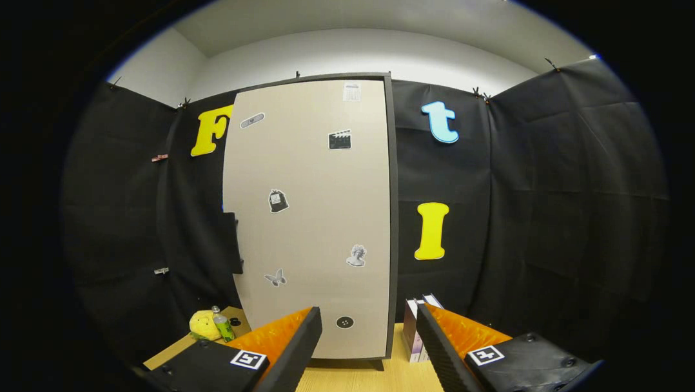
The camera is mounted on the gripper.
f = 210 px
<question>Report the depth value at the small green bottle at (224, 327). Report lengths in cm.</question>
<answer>Maybe 51.2 cm.</answer>
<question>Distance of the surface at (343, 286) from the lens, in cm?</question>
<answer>41.6 cm from the camera.</answer>
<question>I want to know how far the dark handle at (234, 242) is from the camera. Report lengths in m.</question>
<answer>That's 0.407 m.</answer>
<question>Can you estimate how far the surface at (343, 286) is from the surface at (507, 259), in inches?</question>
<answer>The distance is about 34.1 in.</answer>
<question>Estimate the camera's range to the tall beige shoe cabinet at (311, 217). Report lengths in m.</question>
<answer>The depth is 0.424 m.</answer>
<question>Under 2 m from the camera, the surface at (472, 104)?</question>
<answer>yes</answer>
